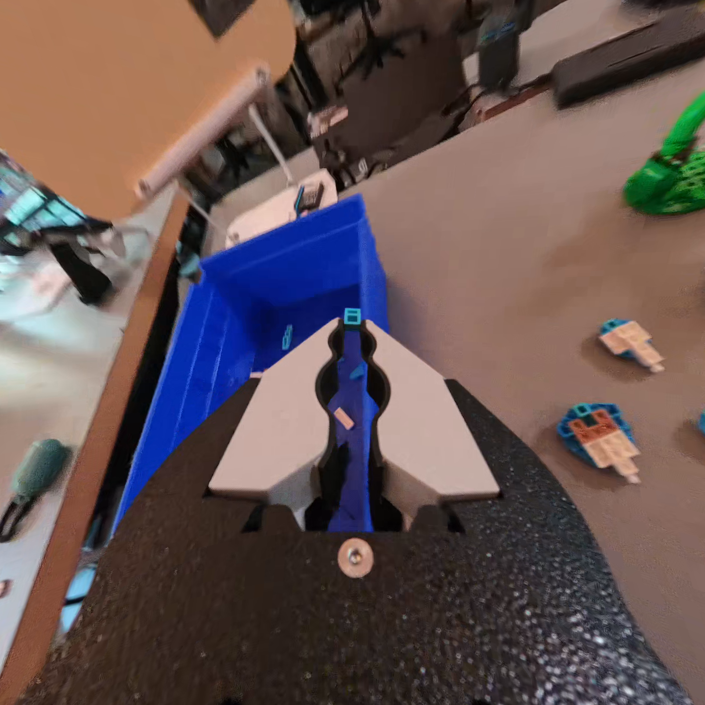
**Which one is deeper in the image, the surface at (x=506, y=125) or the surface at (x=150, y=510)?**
The surface at (x=506, y=125)

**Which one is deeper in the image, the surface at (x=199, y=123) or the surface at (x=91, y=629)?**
The surface at (x=199, y=123)

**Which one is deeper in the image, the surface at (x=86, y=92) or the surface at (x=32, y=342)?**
The surface at (x=32, y=342)

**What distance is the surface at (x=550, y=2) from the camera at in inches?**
61.0 inches

